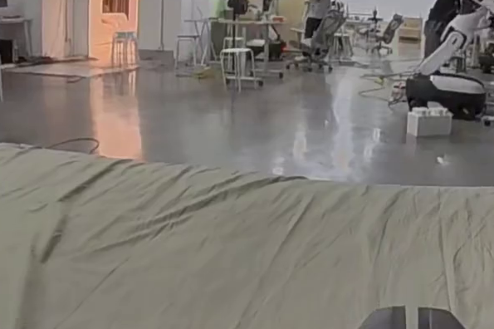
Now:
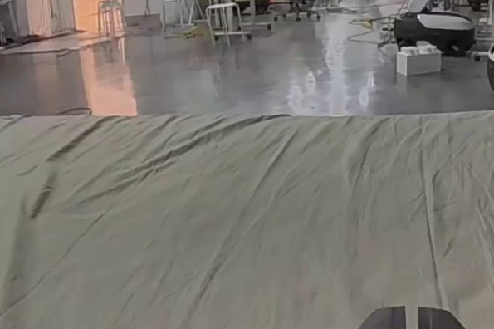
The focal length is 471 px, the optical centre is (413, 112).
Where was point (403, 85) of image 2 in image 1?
[413, 146]
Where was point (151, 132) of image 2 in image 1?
[166, 182]
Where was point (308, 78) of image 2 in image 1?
[315, 131]
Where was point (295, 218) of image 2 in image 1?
[315, 291]
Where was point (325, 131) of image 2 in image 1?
[343, 198]
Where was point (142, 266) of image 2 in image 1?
out of view
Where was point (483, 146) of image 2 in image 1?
out of view
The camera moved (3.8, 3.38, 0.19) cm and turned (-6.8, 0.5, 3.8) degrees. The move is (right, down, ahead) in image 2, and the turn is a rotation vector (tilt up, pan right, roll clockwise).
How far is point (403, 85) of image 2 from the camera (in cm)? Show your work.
In image 1: (413, 146)
Lens distortion: small
With the camera's turn undone = (413, 146) rotated by (6.8, -0.5, -3.8) degrees = (409, 90)
Shift in x = 409 − 403 = 6 px, too small to triangulate
Depth by eye ≈ 333.0 cm
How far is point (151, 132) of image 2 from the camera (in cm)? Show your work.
In image 1: (166, 182)
Lens distortion: too large to triangulate
Depth by eye ≈ 92.2 cm
